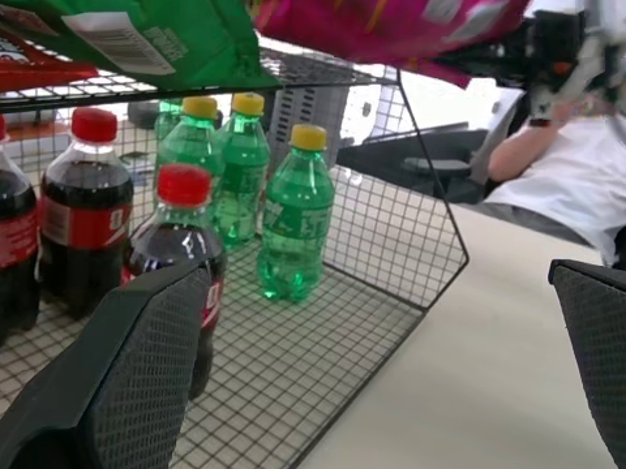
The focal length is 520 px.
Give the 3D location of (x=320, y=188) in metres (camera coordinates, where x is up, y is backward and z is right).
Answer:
(0.039, -0.435, 0.006)

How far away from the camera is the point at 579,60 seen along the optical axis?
352 mm

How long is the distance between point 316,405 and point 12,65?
0.939 feet

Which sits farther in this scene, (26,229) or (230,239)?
(230,239)

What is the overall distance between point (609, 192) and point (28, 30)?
46.58 inches

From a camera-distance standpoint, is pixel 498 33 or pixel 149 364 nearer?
pixel 149 364

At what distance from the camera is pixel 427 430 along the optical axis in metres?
0.361

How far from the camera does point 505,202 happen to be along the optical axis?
1125mm

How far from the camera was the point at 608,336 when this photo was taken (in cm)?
8.1

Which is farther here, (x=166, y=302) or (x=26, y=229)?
(x=26, y=229)

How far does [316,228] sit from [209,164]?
0.365ft

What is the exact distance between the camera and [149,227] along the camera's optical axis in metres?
0.301

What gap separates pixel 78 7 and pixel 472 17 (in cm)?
23.9

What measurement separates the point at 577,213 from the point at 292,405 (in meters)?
0.947

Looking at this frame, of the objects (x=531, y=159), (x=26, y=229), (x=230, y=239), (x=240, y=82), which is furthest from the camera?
(x=531, y=159)

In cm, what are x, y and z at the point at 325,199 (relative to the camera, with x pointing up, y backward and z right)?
(3.0, -44.1, 1.1)

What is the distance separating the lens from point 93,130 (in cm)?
34.2

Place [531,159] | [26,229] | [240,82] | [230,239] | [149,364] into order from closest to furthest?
1. [149,364]
2. [240,82]
3. [26,229]
4. [230,239]
5. [531,159]

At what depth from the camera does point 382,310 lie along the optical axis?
1.615 feet

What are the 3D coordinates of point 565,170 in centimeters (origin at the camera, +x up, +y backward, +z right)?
(14.6, -113.4, 57.3)

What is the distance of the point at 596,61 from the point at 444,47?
0.116 m

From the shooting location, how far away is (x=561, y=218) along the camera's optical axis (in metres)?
1.077

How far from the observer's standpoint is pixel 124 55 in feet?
0.608
